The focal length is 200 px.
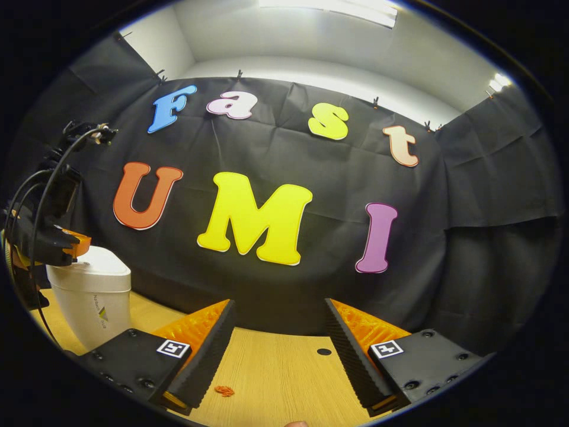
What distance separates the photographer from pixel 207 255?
614mm

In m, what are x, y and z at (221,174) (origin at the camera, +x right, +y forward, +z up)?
(-0.242, 0.694, 0.175)

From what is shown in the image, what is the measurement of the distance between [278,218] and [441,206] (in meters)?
0.82

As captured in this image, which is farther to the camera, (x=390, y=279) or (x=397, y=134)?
(x=397, y=134)

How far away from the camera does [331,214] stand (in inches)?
26.92

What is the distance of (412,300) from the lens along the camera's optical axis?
62.9cm

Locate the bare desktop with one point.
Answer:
(279, 373)

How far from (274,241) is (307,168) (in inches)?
13.85

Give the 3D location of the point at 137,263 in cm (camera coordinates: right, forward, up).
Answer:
(-58.6, 55.9, -21.8)

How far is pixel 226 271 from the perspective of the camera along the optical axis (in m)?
0.61

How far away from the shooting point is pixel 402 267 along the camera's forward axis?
2.154ft

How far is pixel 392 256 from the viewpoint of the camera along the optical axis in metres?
0.66

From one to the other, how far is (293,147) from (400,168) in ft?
1.72

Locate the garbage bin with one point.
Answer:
(92, 296)

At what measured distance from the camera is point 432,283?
2.070ft

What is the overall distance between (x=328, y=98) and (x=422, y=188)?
762 mm

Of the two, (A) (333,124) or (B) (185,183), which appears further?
(A) (333,124)

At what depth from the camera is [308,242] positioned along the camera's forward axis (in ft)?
2.16
